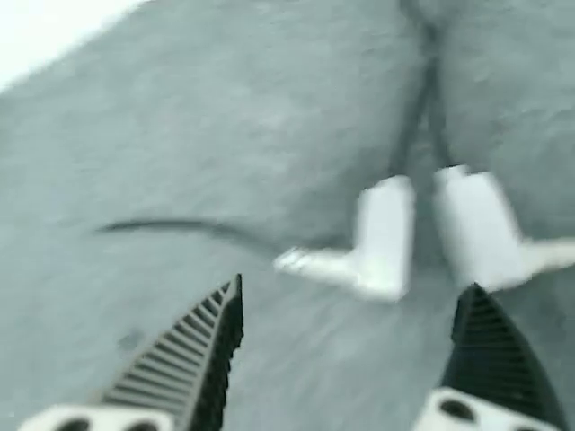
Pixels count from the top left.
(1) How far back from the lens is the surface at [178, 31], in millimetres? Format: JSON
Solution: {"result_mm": 257}
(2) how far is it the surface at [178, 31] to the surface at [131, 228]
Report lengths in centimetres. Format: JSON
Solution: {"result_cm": 12.7}
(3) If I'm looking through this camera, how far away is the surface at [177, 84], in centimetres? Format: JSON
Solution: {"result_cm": 25.6}
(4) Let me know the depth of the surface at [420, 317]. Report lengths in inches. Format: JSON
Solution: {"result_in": 7.9}
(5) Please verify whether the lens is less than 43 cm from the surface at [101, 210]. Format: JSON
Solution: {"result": true}
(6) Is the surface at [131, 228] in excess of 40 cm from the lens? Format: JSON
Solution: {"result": false}
